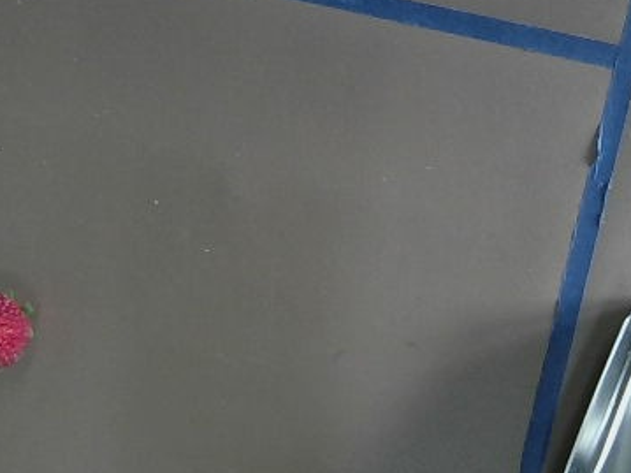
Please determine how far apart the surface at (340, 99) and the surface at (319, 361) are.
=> 0.113 metres
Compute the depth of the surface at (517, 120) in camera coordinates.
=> 0.339 metres
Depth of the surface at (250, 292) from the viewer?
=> 0.355 metres
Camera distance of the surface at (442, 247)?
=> 0.345 metres
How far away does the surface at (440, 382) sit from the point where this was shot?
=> 0.347 metres
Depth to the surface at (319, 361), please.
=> 0.353 metres
